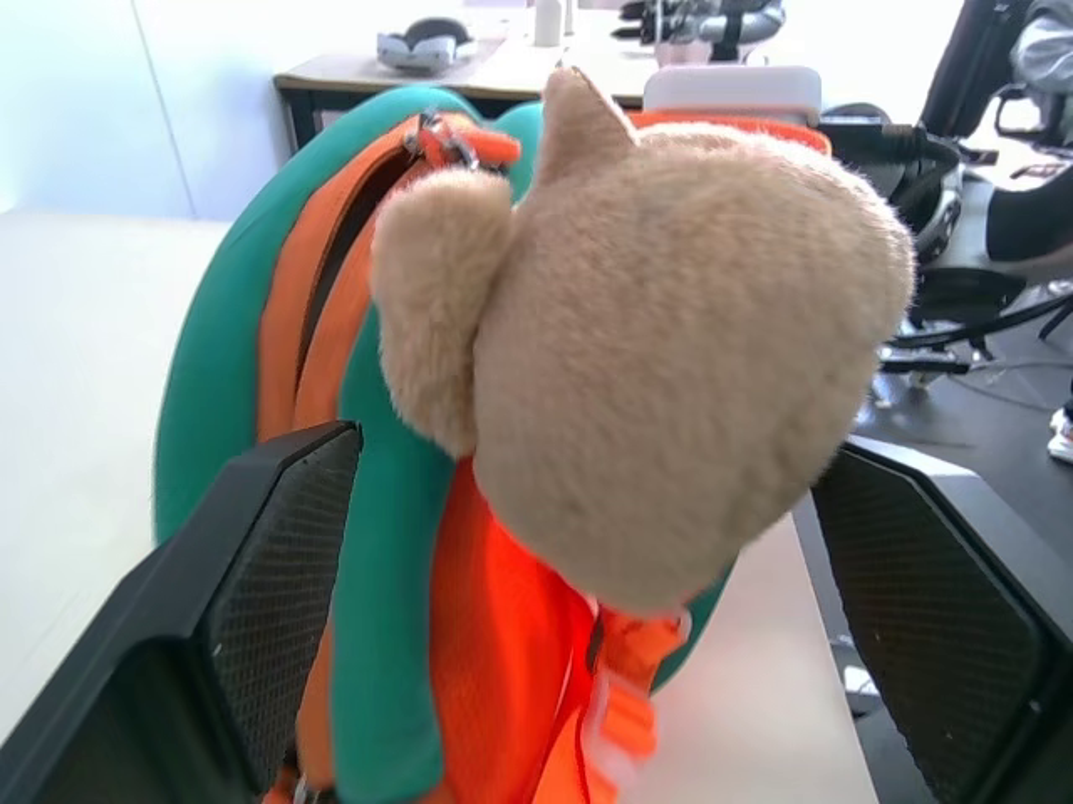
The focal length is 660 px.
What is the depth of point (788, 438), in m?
0.078
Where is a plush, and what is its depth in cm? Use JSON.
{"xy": [642, 342], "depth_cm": 7.9}
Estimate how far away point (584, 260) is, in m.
0.086
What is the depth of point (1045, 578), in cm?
6.2
